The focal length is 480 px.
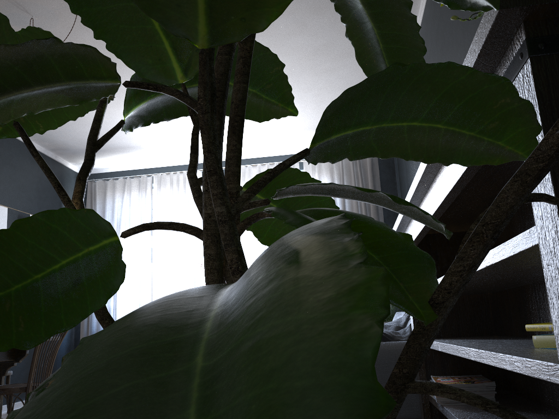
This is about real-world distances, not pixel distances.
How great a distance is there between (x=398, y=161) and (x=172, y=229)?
18.7ft

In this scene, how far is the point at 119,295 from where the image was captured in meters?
6.18

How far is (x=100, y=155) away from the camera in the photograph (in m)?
6.25

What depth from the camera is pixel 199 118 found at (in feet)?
1.08

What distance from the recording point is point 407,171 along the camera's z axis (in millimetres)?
5137

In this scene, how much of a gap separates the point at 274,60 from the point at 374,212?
536 cm

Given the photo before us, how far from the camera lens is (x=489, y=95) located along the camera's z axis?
39cm

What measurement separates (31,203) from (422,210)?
20.0ft

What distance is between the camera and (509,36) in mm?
778

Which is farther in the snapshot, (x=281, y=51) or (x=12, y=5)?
(x=281, y=51)

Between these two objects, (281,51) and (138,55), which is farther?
(281,51)

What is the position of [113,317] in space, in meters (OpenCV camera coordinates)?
(-2.08, 1.26, 6.08)

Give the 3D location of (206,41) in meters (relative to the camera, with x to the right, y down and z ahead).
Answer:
(-0.04, -0.11, 0.30)

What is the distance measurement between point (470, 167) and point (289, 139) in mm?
5000

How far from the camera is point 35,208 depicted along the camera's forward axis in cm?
573

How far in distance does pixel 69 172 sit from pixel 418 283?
6.88 meters

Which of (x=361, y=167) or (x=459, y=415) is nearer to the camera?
(x=459, y=415)

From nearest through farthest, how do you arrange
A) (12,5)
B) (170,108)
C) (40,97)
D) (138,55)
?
(40,97) < (138,55) < (170,108) < (12,5)

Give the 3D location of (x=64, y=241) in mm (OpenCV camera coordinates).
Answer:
(-169, 19, 381)

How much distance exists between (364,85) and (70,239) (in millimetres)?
258

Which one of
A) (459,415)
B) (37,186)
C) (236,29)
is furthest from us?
(37,186)

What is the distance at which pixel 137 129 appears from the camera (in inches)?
218

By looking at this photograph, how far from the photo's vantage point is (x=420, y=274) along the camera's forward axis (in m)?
0.31
